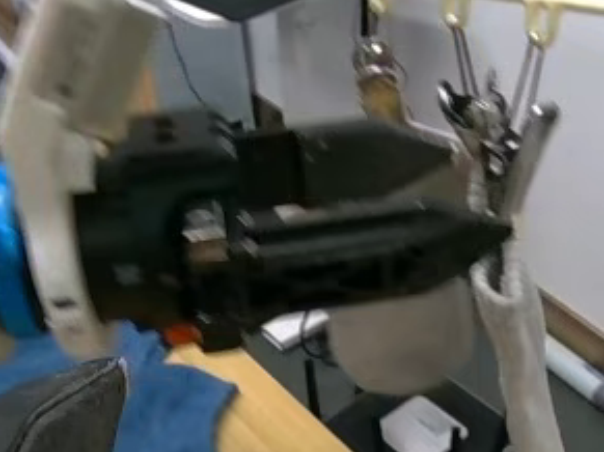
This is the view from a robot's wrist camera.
### How far apart are pixel (48, 57) and pixel (40, 424) in real space, point to point?
approx. 0.116 meters

### From the camera's viewpoint, is pixel (40, 424) closer in than pixel (48, 57)? Return a boolean.
true

### Distance of pixel (162, 326) from the lens?
approx. 0.220 meters

### As seen in the photo, which lies farther from the camera: pixel (293, 440) or pixel (420, 276)?
pixel (293, 440)

### the camera and pixel (225, 318) less than 0.1 meters apart? Return a boolean.
false

